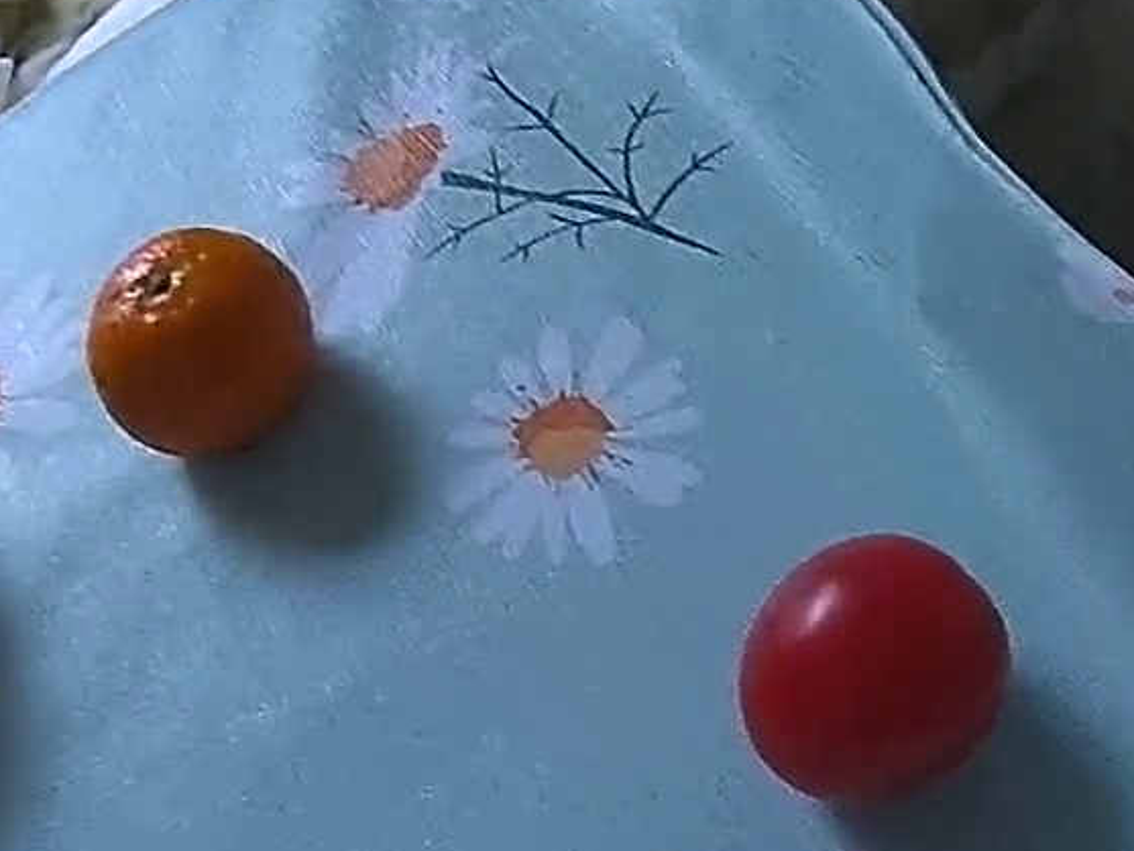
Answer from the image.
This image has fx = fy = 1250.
To slide the red tomato seen at <874, 664> toward the centre of the photo, which side of it should you push on, left or right?

Right.

Suppose the image were accidentally flipped horizontally. Would the mandarin seen at <198, 338> then show up to the left or right of the red tomato seen at <874, 664>?

Right.

Is the horizontal gap from the mandarin seen at <198, 338> to the left edge bigger than half the image width?

No.

